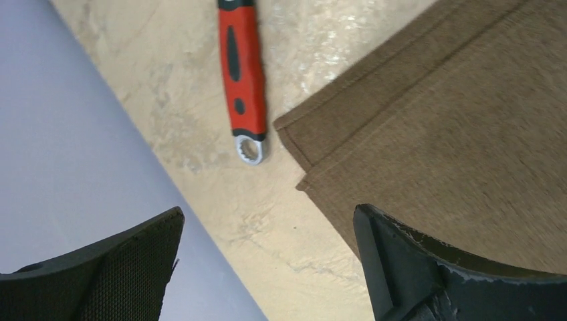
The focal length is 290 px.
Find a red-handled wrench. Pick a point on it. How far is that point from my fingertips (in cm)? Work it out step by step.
Where the fingertips would meet: pixel (272, 212), depth ≈ 14.8 cm
Red-handled wrench: pixel (241, 59), depth ≈ 21.7 cm
Ahead = object depth − fingertip depth = 21.7 − 14.8 = 6.9 cm
Right of the fingertips ≈ -2.8 cm
Down from the fingertips ≈ -10.3 cm
Distance = √(ahead² + right² + down²) = √(6.9² + (-2.8)² + (-10.3)²) = 12.7 cm
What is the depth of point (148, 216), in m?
0.381
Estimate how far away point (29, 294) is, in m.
0.059
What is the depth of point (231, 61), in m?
0.221
